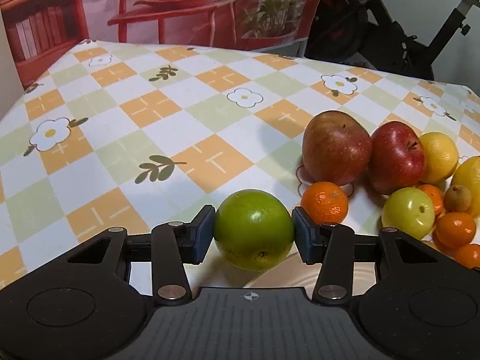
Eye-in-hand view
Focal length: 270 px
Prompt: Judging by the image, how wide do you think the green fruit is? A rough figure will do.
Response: Approximately 4 cm

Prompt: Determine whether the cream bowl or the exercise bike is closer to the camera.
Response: The cream bowl

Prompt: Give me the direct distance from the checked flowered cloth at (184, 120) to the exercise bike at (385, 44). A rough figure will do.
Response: Approximately 116 cm

